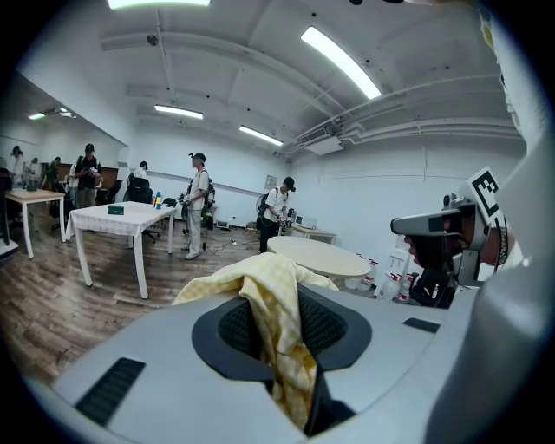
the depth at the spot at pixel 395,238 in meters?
Depth: 1.89 meters.

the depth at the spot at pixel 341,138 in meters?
Depth: 2.67 meters.

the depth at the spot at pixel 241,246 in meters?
Depth: 3.25 meters.

